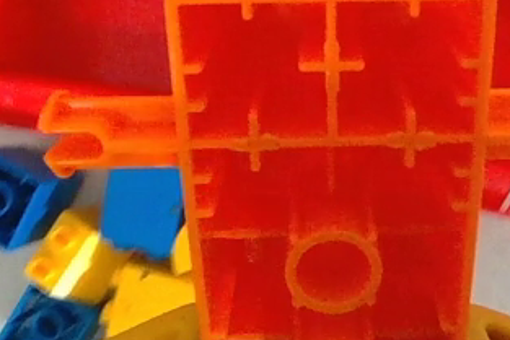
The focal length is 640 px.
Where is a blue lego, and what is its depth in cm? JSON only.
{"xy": [8, 197], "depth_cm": 25.6}
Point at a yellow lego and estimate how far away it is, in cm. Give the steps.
Pixel: (74, 267)
Opposite edges: (56, 297), (98, 231)
Span in the image = sqrt((98 - 56)^2 + (297 - 231)^2) = 78 px
True span ≈ 3.3 cm
Depth = focal length * true span / span in the image = 640 * 3.3 / 78 = 27.1 cm
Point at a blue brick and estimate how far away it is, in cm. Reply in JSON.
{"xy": [142, 218], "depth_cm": 26.3}
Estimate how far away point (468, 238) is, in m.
0.072
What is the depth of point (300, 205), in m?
0.074
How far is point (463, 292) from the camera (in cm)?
7.4
